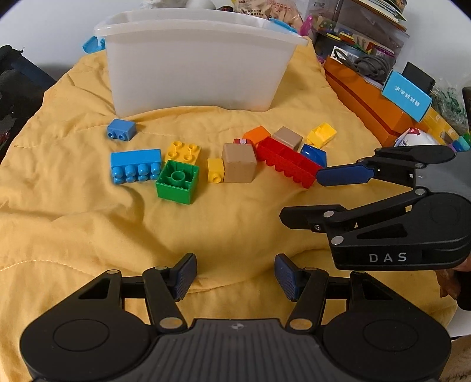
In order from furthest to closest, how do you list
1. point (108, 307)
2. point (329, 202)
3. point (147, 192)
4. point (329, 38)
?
point (329, 38), point (329, 202), point (147, 192), point (108, 307)

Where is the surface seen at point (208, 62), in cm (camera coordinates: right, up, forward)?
(-3.0, 17.2, 21.1)

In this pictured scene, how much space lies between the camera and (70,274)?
0.121 m

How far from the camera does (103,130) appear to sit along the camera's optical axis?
210mm

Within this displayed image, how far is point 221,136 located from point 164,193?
0.351 ft

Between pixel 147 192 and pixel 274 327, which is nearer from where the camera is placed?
pixel 274 327

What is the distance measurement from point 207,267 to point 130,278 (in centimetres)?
6.7

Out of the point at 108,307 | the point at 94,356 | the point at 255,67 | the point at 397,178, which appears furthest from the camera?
the point at 255,67

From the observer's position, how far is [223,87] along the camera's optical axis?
25.0 cm

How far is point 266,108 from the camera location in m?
0.305

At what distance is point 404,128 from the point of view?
29.6 cm

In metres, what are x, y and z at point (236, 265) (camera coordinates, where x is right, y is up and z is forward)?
(0.001, -0.039, 0.156)

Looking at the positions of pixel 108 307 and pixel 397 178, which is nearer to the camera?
pixel 108 307

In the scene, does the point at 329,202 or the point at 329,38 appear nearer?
the point at 329,202

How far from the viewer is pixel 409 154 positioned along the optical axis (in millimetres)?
127

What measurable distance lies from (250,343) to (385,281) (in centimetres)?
18.4

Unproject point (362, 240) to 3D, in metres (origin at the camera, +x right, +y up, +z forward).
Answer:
(0.060, -0.014, 0.090)

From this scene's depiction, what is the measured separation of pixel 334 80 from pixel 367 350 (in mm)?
574

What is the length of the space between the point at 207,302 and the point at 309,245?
3.70 inches

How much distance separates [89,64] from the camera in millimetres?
283

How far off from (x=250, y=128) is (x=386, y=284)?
0.235 metres

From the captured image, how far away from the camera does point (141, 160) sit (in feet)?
0.566

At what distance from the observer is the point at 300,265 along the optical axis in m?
0.164
